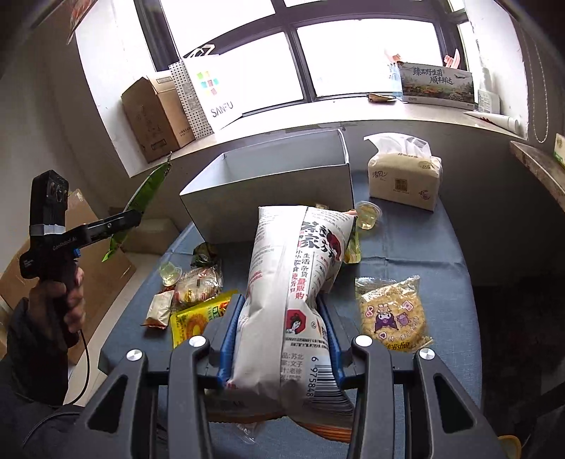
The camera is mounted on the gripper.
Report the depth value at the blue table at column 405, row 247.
283 millimetres
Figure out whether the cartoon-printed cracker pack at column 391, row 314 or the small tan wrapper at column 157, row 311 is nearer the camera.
the cartoon-printed cracker pack
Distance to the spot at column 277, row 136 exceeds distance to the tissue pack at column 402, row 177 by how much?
186 millimetres
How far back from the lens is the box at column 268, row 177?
298 millimetres
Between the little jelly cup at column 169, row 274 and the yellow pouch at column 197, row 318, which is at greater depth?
the little jelly cup
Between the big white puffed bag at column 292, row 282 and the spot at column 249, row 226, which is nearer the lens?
the big white puffed bag at column 292, row 282
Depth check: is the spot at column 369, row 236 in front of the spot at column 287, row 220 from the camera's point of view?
nope
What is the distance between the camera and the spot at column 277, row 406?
68 millimetres
